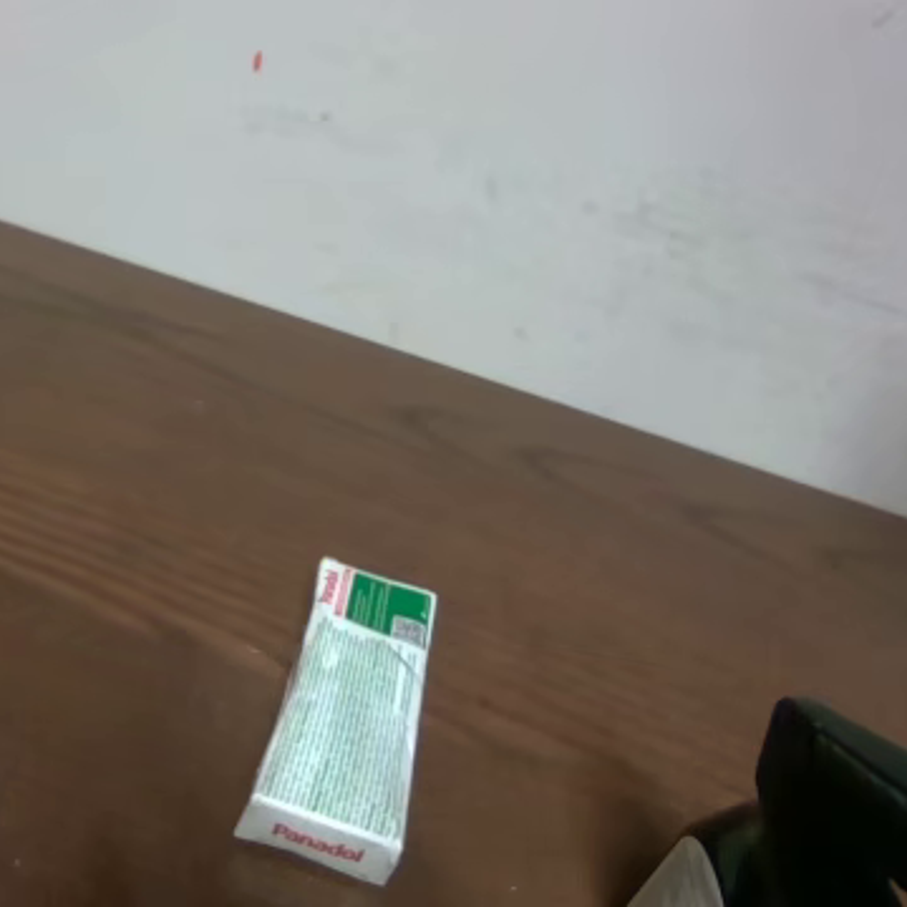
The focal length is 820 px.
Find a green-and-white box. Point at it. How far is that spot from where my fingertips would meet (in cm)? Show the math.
Where the fingertips would meet: pixel (347, 745), depth: about 9.5 cm
Green-and-white box: pixel (348, 719), depth: about 27.4 cm
Forward = object depth - fingertip depth = 27.4 - 9.5 = 17.9 cm
Right of the fingertips: about -0.1 cm
Down from the fingertips: about 5.5 cm
Straight-line distance = sqrt(forward^2 + right^2 + down^2) = sqrt(17.9^2 + (-0.1)^2 + 5.5^2) = 18.7 cm
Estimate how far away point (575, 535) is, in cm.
46.7
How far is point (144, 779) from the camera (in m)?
0.272
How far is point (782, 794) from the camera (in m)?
0.090
